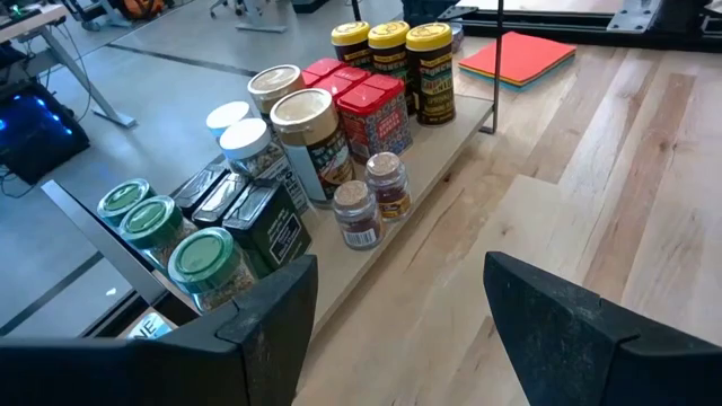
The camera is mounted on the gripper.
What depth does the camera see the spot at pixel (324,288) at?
0.323 metres

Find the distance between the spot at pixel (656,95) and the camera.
0.469 metres

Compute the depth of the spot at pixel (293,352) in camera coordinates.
0.083 metres

